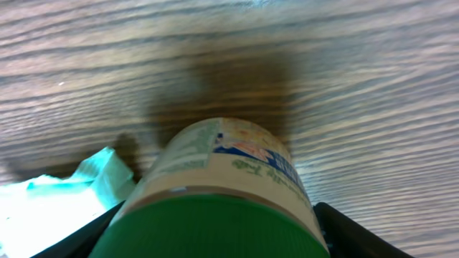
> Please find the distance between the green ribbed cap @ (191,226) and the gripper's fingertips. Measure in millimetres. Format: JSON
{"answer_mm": 45}
